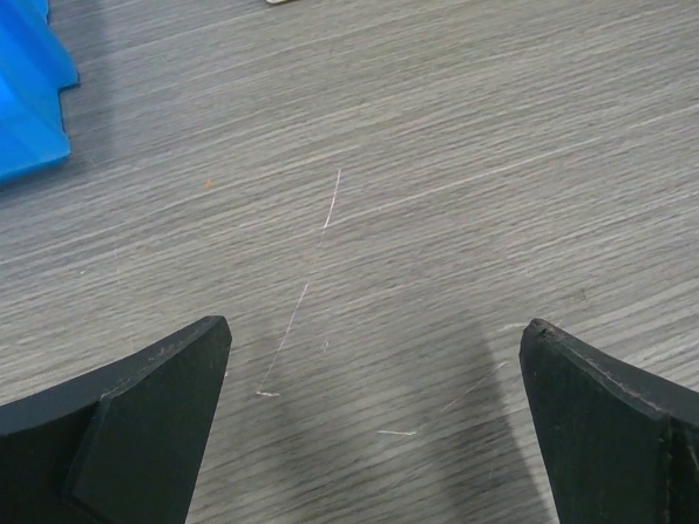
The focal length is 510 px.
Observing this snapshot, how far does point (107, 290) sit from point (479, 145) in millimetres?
161

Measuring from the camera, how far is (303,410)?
0.18 metres

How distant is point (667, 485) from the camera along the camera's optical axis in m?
0.07

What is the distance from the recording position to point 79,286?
20.4cm

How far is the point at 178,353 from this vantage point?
117 millimetres

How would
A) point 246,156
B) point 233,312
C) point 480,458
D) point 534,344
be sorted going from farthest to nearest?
point 246,156
point 233,312
point 480,458
point 534,344

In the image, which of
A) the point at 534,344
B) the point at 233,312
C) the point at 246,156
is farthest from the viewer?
the point at 246,156

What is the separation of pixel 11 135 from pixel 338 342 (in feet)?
0.45

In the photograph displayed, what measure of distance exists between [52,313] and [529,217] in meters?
0.19

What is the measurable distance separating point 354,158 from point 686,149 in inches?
5.51

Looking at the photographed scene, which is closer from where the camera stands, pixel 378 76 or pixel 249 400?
pixel 249 400

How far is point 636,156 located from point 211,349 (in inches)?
7.22

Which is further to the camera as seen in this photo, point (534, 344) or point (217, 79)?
point (217, 79)

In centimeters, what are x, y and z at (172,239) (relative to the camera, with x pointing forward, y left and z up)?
(20.9, 7.1, 0.9)

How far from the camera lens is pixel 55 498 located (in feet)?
0.24

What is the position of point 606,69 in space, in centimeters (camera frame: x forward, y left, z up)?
(22.4, -11.8, 8.8)

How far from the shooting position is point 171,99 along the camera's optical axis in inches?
9.42

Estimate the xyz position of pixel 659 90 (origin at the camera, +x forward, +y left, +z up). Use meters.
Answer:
(0.217, -0.138, 0.076)

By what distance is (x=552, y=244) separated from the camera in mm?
192

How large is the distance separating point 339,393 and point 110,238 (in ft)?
0.37

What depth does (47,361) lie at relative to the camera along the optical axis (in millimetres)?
192

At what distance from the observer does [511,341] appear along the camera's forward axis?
0.586 ft
